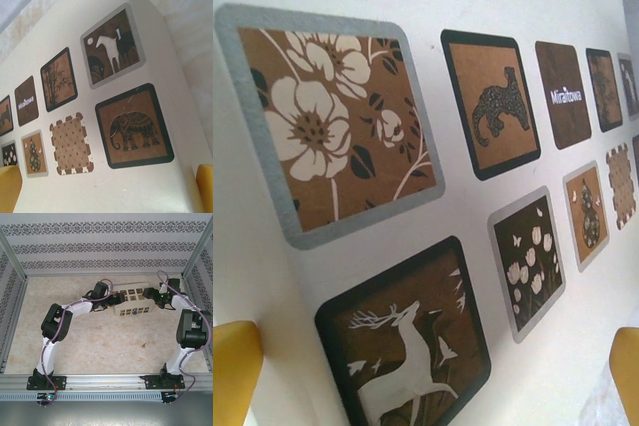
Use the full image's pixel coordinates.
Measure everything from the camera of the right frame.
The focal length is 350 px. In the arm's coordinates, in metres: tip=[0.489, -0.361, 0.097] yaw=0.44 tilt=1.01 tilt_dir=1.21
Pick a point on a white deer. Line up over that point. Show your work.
White deer: at (416, 362)
Spot straight below the gripper: (427, 341)
Error right in the image ≈ -0.003 m
Error up in the image ≈ -0.005 m
Image right, in the arm's axes = (cos(yaw), sin(yaw)) = (cos(0.44), sin(0.44)) = (0.905, 0.426)
Image up, in the arm's axes = (-sin(yaw), cos(yaw)) = (-0.426, 0.905)
Move = error right × image right + error up × image up = -0.003 × (0.905, 0.426) + (-0.005) × (-0.426, 0.905) = (-0.001, -0.006) m
Goal = tip + move = (0.489, -0.361) + (-0.001, -0.006) = (0.488, -0.367) m
Distance to move = √((-0.001)² + (-0.006)²) = 0.006 m
Lined up already (within 0.02 m)? 0.006 < 0.02, so yes
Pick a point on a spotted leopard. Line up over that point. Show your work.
Spotted leopard: at (493, 102)
Spot straight below the gripper: (427, 341)
Error right in the image ≈ 0.026 m
Error up in the image ≈ 0.079 m
Image right, in the arm's axes = (cos(yaw), sin(yaw)) = (cos(0.44), sin(0.44)) = (0.905, 0.426)
Image up, in the arm's axes = (-sin(yaw), cos(yaw)) = (-0.426, 0.905)
Move = error right × image right + error up × image up = 0.026 × (0.905, 0.426) + 0.079 × (-0.426, 0.905) = (-0.010, 0.083) m
Goal = tip + move = (0.489, -0.361) + (-0.010, 0.083) = (0.479, -0.278) m
Distance to move = √((-0.010)² + 0.083²) = 0.084 m
Lined up already (within 0.02 m)? 0.084 ≥ 0.02, so no
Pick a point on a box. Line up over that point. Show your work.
Box: at (574, 355)
Spot straight below the gripper: (427, 341)
Error right in the image ≈ 0.084 m
Error up in the image ≈ -0.016 m
Image right, in the arm's axes = (cos(yaw), sin(yaw)) = (cos(0.44), sin(0.44)) = (0.905, 0.426)
Image up, in the arm's axes = (-sin(yaw), cos(yaw)) = (-0.426, 0.905)
Move = error right × image right + error up × image up = 0.084 × (0.905, 0.426) + (-0.016) × (-0.426, 0.905) = (0.083, 0.021) m
Goal = tip + move = (0.489, -0.361) + (0.083, 0.021) = (0.572, -0.340) m
Distance to move = √(0.083² + 0.021²) = 0.086 m
Lined up already (within 0.02 m)? 0.086 ≥ 0.02, so no
